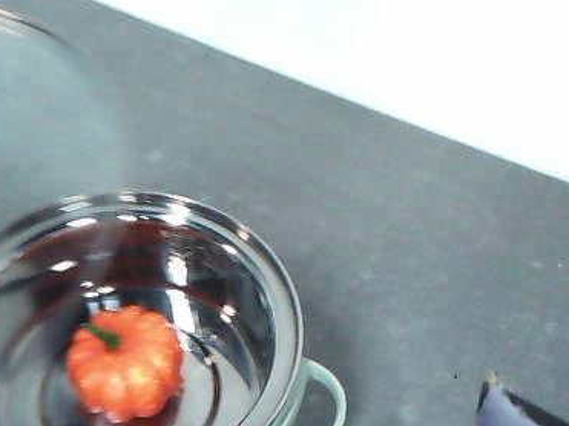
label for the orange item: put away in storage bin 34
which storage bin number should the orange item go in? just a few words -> storage bin 34
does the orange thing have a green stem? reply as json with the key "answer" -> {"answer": "yes"}
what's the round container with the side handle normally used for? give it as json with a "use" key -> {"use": "cooking food"}
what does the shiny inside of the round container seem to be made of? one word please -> metal
How far from the camera would you say the pumpkin at pixel (x=124, y=360) is in mm? Return JSON. -> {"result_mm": 449}
